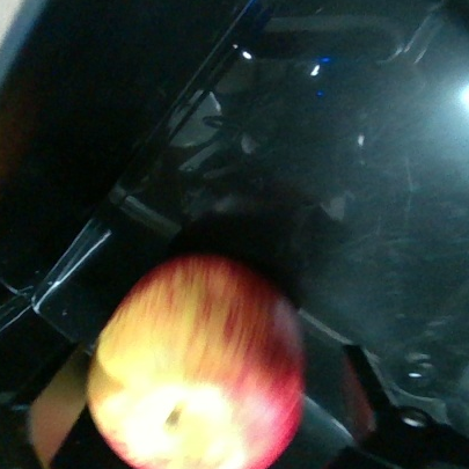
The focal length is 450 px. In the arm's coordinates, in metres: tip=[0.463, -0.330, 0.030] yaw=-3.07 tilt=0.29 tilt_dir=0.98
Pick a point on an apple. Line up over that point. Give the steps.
Apple: pixel (197, 372)
Where the gripper would land: (213, 376)
Offset right in the picture ≈ 0.004 m
Offset up in the picture ≈ 0.026 m
Picture right, in the arm's axes = (cos(yaw), sin(yaw)) = (cos(-3.07), sin(-3.07)) = (-0.997, -0.072)
Picture up, in the arm's axes = (-sin(yaw), cos(yaw)) = (0.072, -0.997)
Move = offset right × picture right + offset up × picture up = 0.004 × (-0.997, -0.072) + 0.026 × (0.072, -0.997) = (-0.002, -0.026) m
Target = tip + move = (0.463, -0.330) + (-0.002, -0.026) = (0.461, -0.356) m
Distance to move = √((-0.002)² + (-0.026)²) = 0.026 m
Lined up before moving (within 0.02 m)? 0.026 ≥ 0.02, so no
